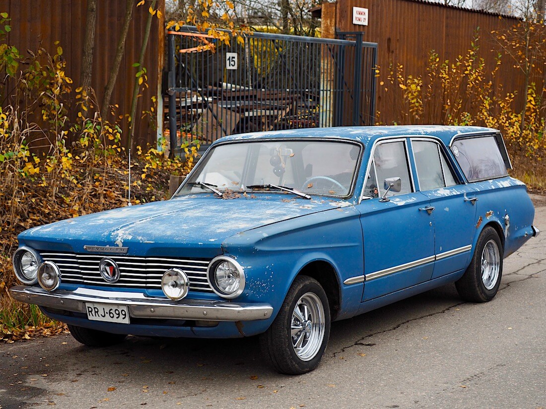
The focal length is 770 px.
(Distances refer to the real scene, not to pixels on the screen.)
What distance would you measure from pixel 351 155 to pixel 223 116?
6.77 metres

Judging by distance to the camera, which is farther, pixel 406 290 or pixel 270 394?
pixel 406 290

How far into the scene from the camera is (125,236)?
4.81m

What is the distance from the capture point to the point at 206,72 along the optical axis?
40.7 ft

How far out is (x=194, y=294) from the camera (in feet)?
15.1

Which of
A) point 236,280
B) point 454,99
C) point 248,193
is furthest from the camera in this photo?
point 454,99

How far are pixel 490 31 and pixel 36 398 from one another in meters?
17.5

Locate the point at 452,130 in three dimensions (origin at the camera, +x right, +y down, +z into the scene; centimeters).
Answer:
(167, -69, 719)

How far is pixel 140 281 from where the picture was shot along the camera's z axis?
4770mm

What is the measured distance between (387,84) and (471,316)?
10.7 m

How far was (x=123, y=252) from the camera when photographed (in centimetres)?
476

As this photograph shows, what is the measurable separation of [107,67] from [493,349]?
741 cm

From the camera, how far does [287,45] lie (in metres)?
13.4

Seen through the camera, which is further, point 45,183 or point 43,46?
point 43,46

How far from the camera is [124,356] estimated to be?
550cm

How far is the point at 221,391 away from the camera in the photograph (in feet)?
15.4

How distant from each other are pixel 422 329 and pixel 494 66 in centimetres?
1518

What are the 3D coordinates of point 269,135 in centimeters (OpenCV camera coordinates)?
(-3, -57, 633)

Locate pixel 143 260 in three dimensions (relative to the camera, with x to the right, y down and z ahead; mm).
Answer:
(-797, 343, 4746)

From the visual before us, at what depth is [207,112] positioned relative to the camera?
39.9 feet

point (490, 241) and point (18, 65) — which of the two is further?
point (18, 65)

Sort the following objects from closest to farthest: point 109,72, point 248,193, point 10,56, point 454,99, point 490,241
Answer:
point 248,193, point 490,241, point 10,56, point 109,72, point 454,99

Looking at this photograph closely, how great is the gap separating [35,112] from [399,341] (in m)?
6.22
